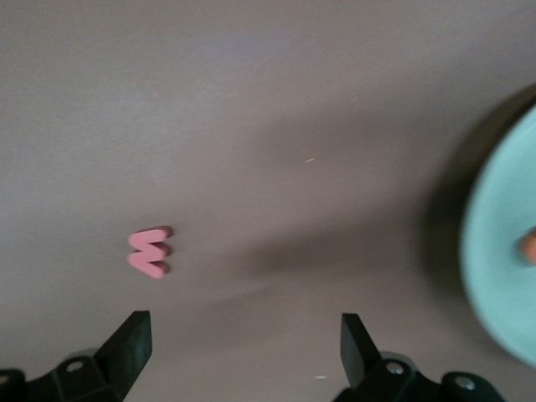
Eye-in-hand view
The blue plate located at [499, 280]: how far in front of the fingers, along the direction the hand points (m)? No need to be exact. Answer in JSON. -> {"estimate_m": 0.04}
How far sideways must you move the gripper to be aligned with the blue plate (m)? No need to be exact. Answer in JSON. Positive means right. -> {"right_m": 0.16}
